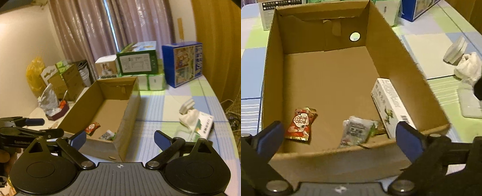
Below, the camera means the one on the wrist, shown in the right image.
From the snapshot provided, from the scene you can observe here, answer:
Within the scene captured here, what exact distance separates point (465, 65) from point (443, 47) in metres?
0.13

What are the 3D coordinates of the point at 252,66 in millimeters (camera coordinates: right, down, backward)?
(-254, -69, -452)

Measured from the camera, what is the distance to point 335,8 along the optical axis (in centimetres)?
42.6

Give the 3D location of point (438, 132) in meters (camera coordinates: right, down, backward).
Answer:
(0.087, 0.040, -0.228)

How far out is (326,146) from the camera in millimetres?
347

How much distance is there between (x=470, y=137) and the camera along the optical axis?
0.38 meters

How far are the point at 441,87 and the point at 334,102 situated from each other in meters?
0.24

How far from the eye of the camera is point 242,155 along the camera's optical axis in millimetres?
77

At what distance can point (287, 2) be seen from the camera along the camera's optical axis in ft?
1.64

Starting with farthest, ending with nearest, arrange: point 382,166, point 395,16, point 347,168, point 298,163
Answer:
point 395,16 → point 382,166 → point 347,168 → point 298,163

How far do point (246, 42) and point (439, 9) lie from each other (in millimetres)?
667

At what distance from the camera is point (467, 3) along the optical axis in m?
0.89

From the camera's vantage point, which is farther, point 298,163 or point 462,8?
point 462,8

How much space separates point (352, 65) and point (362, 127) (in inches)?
7.02

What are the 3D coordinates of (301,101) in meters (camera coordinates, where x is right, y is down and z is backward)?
(-0.114, 0.007, -0.402)

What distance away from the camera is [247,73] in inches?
17.19

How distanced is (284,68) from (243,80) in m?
0.10

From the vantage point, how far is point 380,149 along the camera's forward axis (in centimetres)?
22.2

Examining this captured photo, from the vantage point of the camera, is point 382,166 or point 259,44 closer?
point 382,166

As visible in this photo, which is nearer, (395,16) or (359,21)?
(359,21)

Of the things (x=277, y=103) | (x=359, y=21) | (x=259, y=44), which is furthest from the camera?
(x=259, y=44)

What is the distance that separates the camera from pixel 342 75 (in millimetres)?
455

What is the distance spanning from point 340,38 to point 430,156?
0.44 meters
